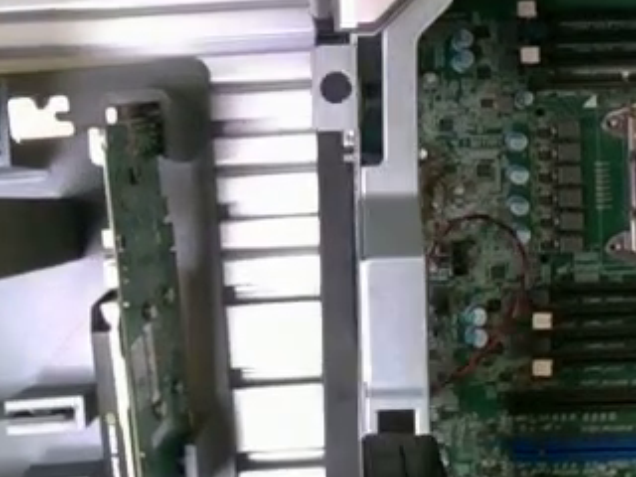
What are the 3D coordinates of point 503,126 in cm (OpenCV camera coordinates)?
(8.5, -5.1, 35.1)

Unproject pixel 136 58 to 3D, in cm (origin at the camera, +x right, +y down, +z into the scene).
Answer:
(-8.8, -8.7, 37.4)

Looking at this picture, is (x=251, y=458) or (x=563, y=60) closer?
(x=563, y=60)

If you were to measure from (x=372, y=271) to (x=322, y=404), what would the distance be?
7.43 inches

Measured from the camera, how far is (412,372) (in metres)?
0.206

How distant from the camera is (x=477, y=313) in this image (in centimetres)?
34.7

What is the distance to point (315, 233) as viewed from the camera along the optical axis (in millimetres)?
375

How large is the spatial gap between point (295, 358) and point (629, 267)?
0.160 m

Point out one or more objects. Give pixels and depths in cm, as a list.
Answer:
- larger green expansion card [148, 318]: 31.2 cm

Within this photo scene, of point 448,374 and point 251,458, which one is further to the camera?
point 251,458

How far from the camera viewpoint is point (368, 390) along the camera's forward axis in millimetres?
207

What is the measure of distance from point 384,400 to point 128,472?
138 millimetres

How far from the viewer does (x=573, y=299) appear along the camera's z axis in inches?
13.88

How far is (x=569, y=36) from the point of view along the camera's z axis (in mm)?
344

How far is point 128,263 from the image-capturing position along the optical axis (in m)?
0.294

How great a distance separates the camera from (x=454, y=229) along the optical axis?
354 mm

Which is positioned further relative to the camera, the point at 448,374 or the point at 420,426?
the point at 448,374
